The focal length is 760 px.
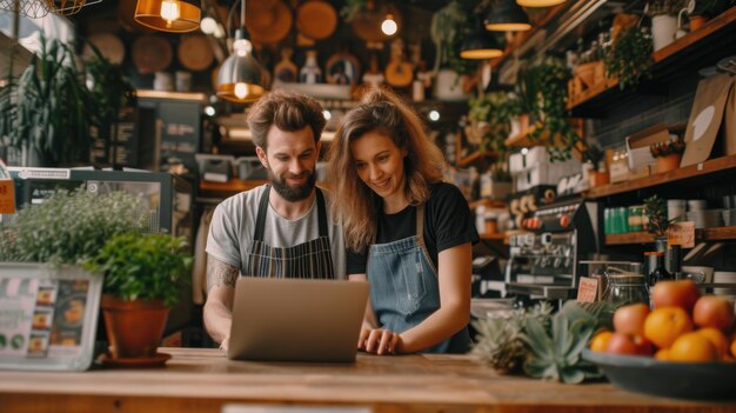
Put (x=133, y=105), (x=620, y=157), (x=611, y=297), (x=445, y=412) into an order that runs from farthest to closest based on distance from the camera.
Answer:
(x=133, y=105) > (x=620, y=157) > (x=611, y=297) > (x=445, y=412)

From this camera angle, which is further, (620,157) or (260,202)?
(620,157)

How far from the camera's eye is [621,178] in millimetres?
4363

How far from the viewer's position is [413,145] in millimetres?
2609

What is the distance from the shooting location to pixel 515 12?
15.2 feet

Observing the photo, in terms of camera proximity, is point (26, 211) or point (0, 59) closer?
point (26, 211)

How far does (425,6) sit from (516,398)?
8.61 metres

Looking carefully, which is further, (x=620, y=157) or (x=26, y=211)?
(x=620, y=157)

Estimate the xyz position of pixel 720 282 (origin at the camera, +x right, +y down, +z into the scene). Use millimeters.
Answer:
(1451, 315, 3139)

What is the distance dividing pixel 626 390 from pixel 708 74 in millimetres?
2754

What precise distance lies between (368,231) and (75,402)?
1.32 m

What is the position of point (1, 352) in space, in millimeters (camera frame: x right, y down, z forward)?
(-801, 319, 1667)

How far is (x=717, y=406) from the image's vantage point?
1408mm

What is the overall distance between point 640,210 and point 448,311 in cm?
220

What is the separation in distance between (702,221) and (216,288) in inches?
91.3

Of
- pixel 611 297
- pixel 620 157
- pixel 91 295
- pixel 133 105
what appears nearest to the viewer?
pixel 91 295

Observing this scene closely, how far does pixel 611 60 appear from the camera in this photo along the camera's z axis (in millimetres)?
4227

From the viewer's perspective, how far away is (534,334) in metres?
1.70

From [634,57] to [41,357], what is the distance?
3.40m

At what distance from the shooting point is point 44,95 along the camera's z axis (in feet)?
15.1

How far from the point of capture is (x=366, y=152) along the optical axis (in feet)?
8.14

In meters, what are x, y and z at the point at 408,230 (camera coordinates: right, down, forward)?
(0.14, 0.08, 2.57)

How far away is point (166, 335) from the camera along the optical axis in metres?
4.76
